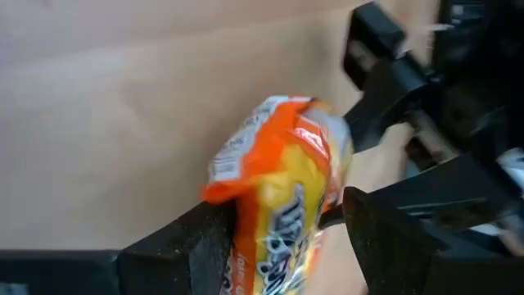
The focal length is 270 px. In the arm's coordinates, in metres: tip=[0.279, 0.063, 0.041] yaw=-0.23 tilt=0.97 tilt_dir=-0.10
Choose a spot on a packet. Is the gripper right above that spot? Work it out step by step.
Packet: pixel (279, 165)
Going straight down, the gripper lands at: (205, 174)
Offset right in the image ≈ -0.011 m (measured in the arm's xy plane; from this camera angle, the point appears right of the landing spot)
Offset up in the image ≈ 0.017 m
Image right, in the arm's axes = (cos(yaw), sin(yaw)) = (cos(-0.23), sin(-0.23)) = (0.974, -0.228)
Image up, in the arm's axes = (-sin(yaw), cos(yaw)) = (0.228, 0.974)
Move = offset right × image right + offset up × image up = -0.011 × (0.974, -0.228) + 0.017 × (0.228, 0.974) = (-0.007, 0.019) m
New position = tip + move = (0.279, 0.063) + (-0.007, 0.019) = (0.272, 0.082) m
Distance to move = √((-0.007)² + 0.019²) = 0.02025 m
Lined up (within 0.02 m)? 0.02025 ≥ 0.02, so no
